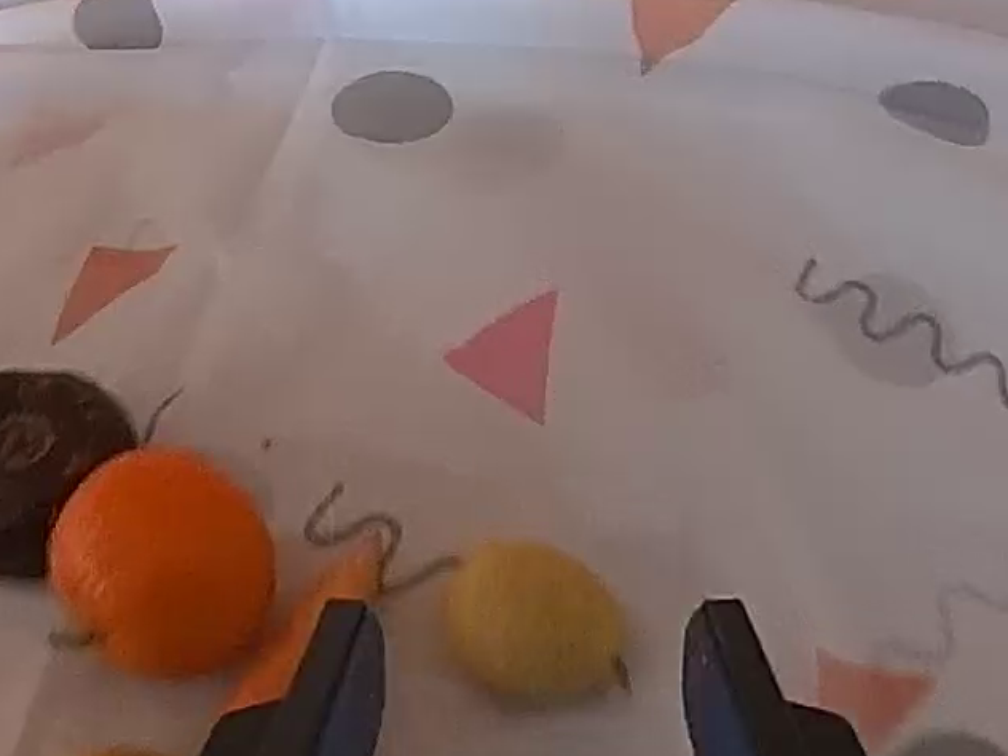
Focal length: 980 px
Which side of the image would the yellowish fruit @ (x=530, y=616) move toward on its way to the dark fruit @ (x=15, y=436), the left or the right?
left
Moving the yellowish fruit @ (x=530, y=616) toward the dark fruit @ (x=15, y=436): up or down, as seen in the picture?
up
Does the yellowish fruit @ (x=530, y=616) measure under 7 cm across? (Y/N)
Y
